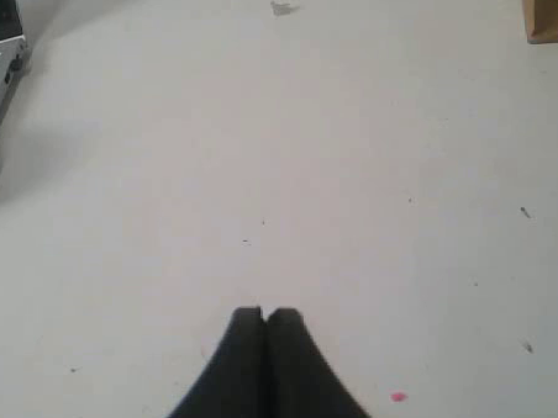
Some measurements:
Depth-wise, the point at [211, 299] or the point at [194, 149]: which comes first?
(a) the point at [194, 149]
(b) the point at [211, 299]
b
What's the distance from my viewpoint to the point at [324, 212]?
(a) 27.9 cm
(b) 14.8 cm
a
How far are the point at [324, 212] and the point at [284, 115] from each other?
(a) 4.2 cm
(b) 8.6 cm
b
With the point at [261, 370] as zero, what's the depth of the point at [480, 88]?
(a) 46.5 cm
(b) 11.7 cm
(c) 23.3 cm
c
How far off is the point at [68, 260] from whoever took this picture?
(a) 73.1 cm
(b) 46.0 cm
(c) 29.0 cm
c
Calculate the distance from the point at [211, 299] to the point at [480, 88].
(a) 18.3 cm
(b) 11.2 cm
a
